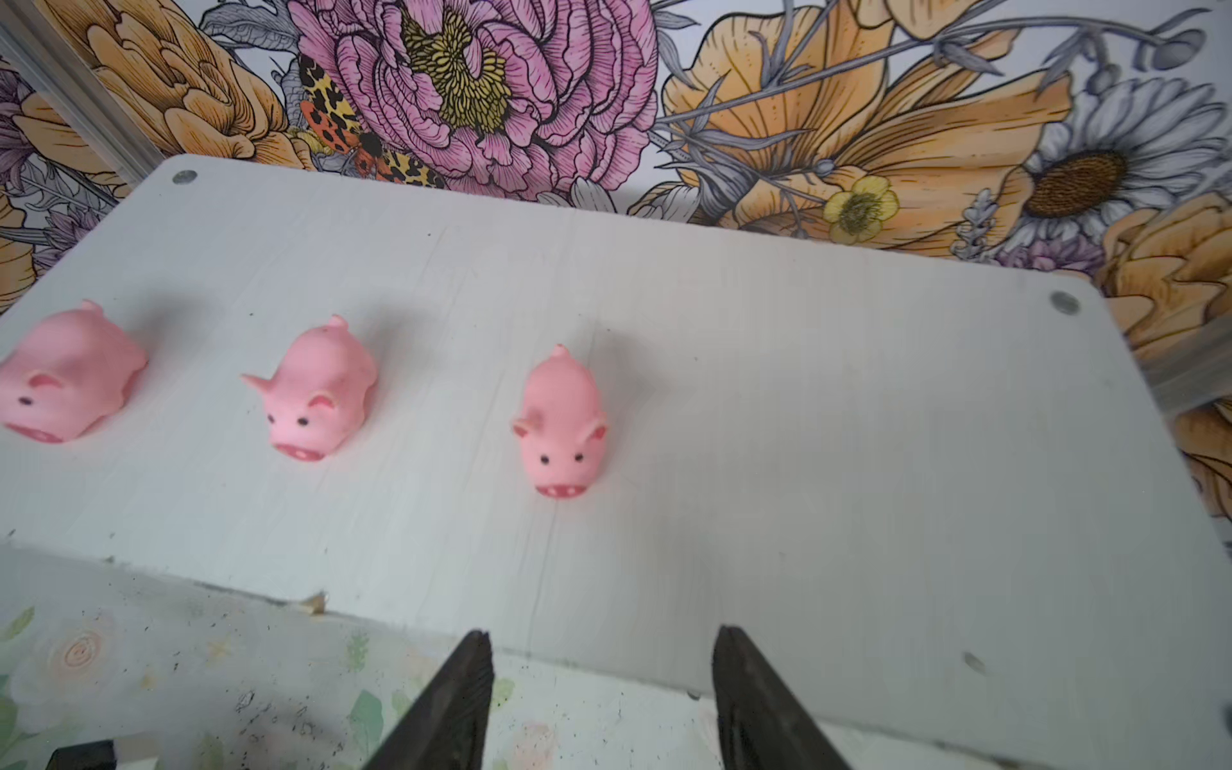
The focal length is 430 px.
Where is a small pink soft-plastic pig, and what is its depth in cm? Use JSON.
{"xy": [562, 423], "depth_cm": 14.4}
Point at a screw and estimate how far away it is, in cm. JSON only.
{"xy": [1062, 300], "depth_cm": 20.7}
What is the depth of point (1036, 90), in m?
0.295
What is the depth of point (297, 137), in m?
0.491
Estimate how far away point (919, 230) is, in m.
0.390
